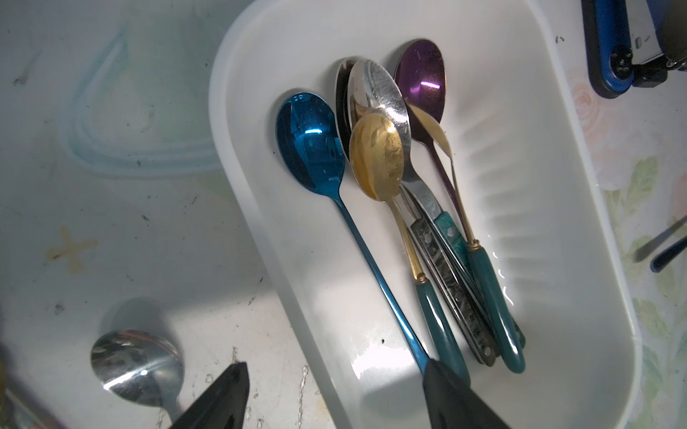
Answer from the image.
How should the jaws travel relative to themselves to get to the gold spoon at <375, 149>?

21mm to the right; 63mm up; 72mm forward

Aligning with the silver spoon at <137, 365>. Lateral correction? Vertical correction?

99mm to the left; 23mm down

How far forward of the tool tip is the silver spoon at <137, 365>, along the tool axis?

14mm

